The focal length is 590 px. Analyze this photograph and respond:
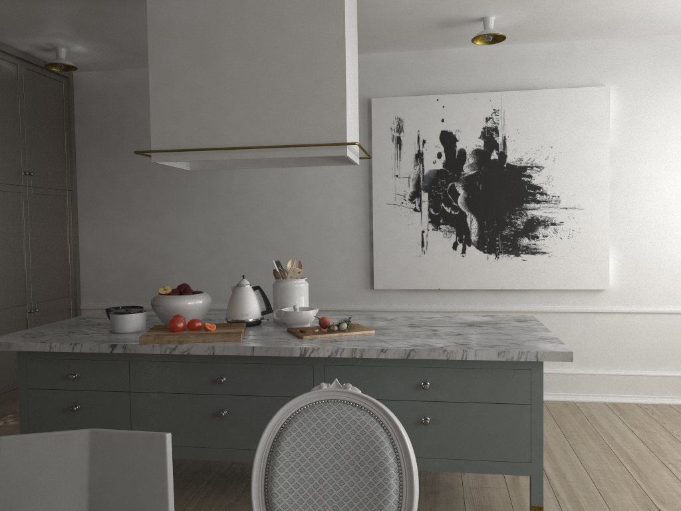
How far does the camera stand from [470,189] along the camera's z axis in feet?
13.0

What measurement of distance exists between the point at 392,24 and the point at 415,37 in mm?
294

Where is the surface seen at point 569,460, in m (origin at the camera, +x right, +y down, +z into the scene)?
(1.14, 1.02, 2.94)

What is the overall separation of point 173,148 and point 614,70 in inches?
113

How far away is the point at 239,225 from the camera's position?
428 centimetres

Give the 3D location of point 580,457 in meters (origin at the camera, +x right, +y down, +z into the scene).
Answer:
(1.21, 1.02, 2.97)

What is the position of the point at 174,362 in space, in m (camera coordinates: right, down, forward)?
(-0.68, 0.44, 2.41)

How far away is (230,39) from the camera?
2596 millimetres

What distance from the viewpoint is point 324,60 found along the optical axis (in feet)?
8.31

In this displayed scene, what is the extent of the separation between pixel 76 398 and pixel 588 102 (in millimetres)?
3427

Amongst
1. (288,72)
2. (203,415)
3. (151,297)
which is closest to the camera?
(203,415)

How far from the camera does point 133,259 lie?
14.5 feet

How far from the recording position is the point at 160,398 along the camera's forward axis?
2433 mm

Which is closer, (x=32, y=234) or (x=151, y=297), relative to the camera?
(x=32, y=234)

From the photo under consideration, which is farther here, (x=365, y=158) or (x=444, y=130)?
(x=444, y=130)

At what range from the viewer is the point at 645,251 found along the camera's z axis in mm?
3848

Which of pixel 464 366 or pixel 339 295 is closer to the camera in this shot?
pixel 464 366

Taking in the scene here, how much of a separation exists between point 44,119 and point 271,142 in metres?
2.42

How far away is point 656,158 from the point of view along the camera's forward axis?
3.81 m

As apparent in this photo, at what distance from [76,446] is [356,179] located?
10.1 feet

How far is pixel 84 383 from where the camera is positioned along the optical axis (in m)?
2.49

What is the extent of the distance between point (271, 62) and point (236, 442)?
5.29ft

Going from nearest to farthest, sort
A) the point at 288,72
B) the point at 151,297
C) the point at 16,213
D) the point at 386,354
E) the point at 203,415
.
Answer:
1. the point at 386,354
2. the point at 203,415
3. the point at 288,72
4. the point at 16,213
5. the point at 151,297
